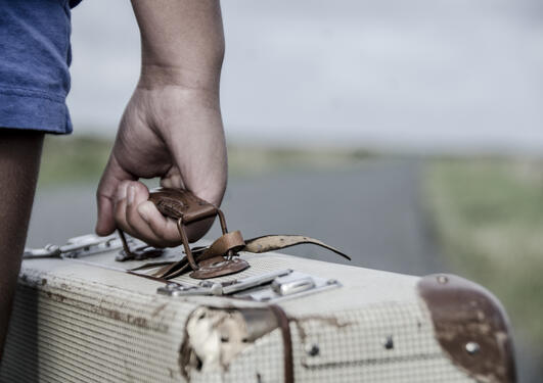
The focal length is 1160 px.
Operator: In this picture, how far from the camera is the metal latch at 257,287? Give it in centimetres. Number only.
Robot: 59.8
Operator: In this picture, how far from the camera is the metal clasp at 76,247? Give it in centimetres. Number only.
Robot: 78.0
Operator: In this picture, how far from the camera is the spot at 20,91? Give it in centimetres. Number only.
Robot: 58.5
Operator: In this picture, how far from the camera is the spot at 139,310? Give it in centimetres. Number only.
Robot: 58.3
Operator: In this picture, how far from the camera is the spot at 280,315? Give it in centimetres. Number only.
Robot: 54.7
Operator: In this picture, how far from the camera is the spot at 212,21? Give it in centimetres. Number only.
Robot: 67.5
